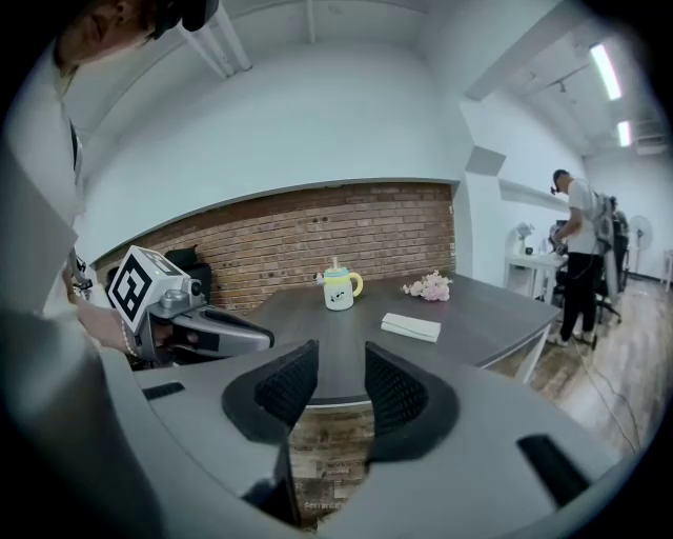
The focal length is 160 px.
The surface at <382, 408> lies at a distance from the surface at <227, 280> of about 142 cm.
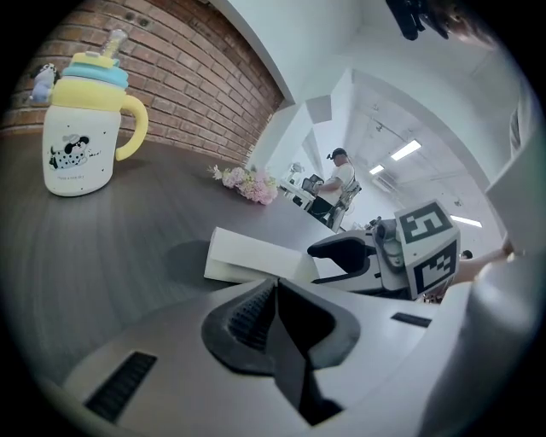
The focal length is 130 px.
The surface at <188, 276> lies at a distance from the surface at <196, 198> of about 17 cm.
